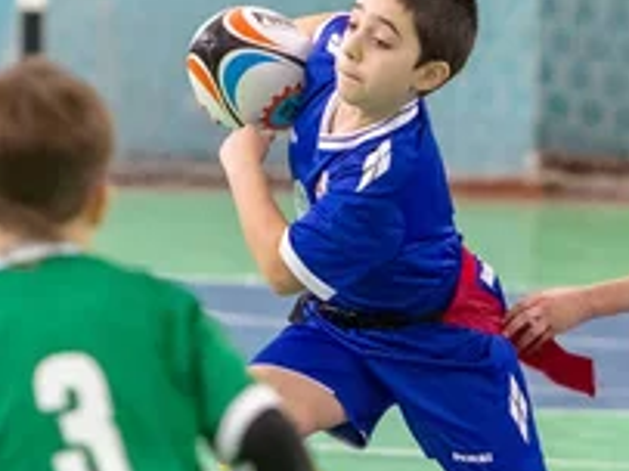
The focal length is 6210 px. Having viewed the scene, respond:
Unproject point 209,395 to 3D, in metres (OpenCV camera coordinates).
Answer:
(-0.13, 0.19, 7.57)

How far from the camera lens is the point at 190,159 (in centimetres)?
3692

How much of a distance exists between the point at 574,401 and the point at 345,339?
9360 millimetres

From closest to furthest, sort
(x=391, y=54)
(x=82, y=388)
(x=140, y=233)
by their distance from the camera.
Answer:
(x=82, y=388) → (x=391, y=54) → (x=140, y=233)

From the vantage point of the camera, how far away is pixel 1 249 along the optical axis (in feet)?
25.1

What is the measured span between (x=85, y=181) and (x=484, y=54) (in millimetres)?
28181

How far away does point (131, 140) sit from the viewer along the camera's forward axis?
3687cm

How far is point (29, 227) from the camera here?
7596 millimetres

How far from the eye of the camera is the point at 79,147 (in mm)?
7525

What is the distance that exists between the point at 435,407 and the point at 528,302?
73cm

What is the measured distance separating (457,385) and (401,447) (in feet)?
25.1

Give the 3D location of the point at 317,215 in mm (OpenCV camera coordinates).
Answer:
(6, -39, 11923)

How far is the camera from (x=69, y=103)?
7.53m

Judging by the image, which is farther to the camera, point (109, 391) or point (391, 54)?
point (391, 54)

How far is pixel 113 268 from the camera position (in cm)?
765

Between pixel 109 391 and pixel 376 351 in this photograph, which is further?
pixel 376 351

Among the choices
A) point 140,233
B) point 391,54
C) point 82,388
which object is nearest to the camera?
point 82,388

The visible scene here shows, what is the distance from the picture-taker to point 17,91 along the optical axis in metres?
7.52

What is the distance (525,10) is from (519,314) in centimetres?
2426

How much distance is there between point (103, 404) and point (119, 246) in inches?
872

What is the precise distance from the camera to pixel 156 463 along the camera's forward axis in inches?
295

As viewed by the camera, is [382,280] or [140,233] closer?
[382,280]

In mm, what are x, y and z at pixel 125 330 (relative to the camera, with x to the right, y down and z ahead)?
(-229, 114, 7518)
